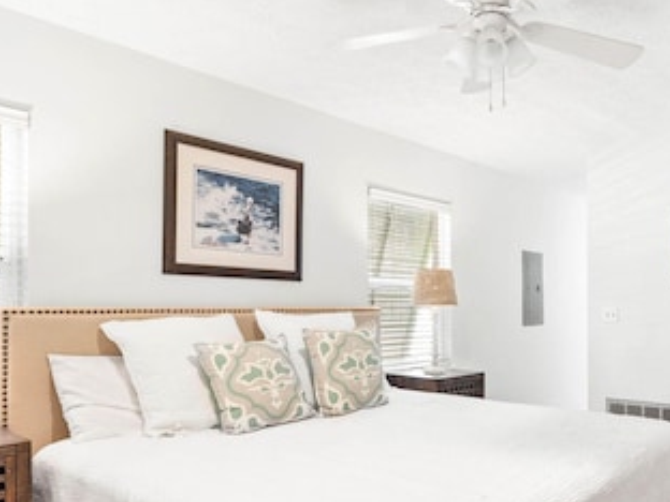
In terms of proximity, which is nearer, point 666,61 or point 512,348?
point 666,61

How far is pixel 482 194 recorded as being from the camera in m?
4.96

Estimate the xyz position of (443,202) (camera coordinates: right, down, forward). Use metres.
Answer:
(0.85, -0.36, 4.64)

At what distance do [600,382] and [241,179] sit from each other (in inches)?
111

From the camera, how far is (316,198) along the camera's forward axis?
3874 millimetres

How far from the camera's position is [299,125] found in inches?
151

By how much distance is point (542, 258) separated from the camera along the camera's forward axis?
550 centimetres

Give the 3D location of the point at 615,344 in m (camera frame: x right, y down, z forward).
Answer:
(2.03, 0.67, 4.02)

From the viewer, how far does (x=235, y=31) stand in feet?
9.57

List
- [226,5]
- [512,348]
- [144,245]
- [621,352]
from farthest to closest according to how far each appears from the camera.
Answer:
[512,348], [621,352], [144,245], [226,5]

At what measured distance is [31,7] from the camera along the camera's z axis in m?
2.91

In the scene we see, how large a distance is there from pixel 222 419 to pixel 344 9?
5.67ft

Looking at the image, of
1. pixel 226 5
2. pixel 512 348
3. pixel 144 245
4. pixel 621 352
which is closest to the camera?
pixel 226 5

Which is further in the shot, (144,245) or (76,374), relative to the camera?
(144,245)

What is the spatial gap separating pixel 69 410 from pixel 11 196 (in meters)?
0.96

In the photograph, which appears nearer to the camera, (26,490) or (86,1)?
(26,490)

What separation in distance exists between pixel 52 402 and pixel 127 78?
59.6 inches

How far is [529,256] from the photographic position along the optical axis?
536 cm

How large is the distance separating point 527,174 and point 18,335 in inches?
158

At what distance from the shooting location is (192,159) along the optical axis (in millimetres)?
3372

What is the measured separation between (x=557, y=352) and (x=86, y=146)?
14.2 feet

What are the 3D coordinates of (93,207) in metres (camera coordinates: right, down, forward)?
(-1.04, -0.17, 3.09)

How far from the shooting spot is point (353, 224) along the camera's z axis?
405cm
